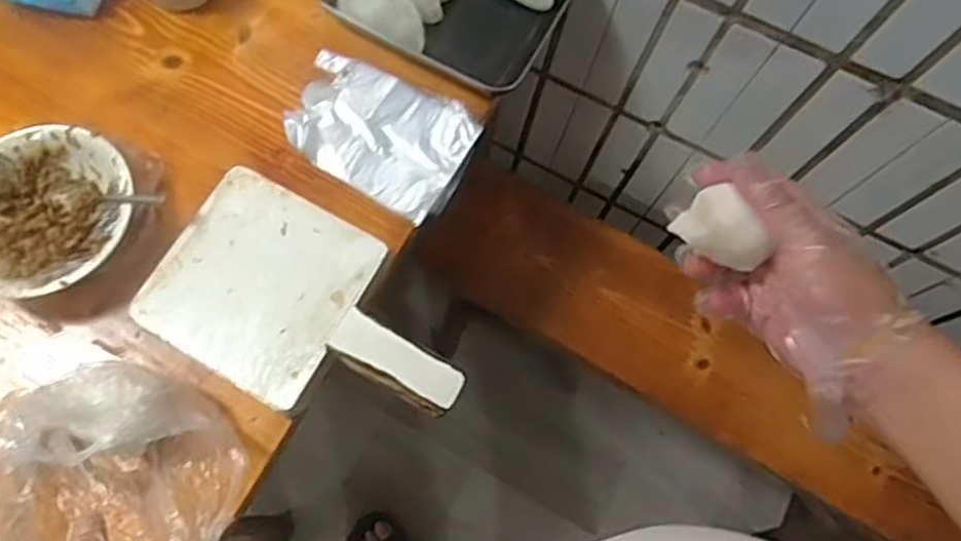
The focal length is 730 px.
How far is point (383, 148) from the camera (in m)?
0.763
